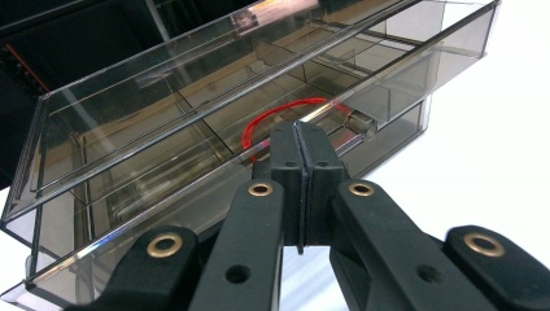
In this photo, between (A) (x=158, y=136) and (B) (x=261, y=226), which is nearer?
(B) (x=261, y=226)

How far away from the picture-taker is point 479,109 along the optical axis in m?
0.233

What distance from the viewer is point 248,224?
6.3 cm

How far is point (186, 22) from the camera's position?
1.642m

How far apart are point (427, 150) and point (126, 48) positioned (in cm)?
175.6

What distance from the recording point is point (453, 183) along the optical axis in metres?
0.187

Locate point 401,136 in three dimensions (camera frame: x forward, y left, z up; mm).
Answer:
(212, -95, 14)

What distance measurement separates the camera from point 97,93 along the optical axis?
0.650ft

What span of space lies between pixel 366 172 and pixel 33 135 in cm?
20.7

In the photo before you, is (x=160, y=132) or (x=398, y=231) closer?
(x=398, y=231)

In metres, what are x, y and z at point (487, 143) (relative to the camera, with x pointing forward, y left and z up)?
(0.205, -0.155, 0.009)

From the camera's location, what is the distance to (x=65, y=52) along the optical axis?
1468 millimetres

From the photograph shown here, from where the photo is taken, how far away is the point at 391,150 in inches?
8.43

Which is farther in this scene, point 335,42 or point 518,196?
point 518,196

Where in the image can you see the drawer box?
(196, 123)

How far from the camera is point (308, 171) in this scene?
0.277 ft

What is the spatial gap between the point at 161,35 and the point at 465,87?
1545mm

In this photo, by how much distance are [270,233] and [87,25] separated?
182.7 cm
